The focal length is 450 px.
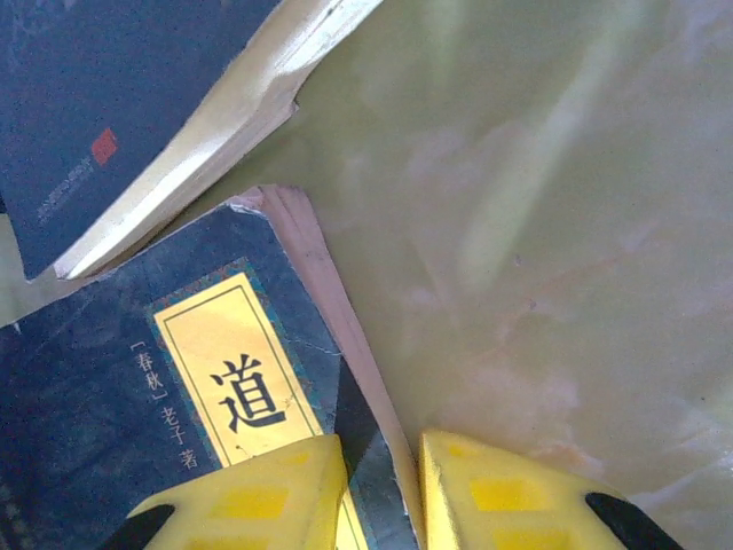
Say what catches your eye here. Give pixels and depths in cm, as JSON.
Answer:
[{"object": "cover", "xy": [104, 379], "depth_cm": 10.8}]

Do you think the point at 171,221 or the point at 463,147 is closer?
the point at 463,147

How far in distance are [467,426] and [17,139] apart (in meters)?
0.118

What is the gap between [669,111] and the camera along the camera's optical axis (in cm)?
6.7

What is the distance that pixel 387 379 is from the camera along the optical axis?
0.094 metres

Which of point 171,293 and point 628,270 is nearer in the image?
point 628,270

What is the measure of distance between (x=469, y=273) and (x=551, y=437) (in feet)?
0.112

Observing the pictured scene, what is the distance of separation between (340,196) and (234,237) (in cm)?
2.3

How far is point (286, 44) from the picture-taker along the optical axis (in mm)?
73

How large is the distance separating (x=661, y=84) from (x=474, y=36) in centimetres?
3.0

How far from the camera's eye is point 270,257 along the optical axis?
8.5 centimetres

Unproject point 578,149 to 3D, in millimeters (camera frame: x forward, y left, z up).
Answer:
(73, -34, 21)

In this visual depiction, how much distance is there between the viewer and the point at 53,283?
0.130 meters

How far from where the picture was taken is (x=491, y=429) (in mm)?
87

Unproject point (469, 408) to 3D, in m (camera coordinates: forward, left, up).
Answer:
(0.088, -0.020, -0.026)

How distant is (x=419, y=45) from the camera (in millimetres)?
80

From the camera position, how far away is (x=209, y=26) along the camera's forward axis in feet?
0.243

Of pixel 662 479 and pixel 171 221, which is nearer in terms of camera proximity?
pixel 662 479
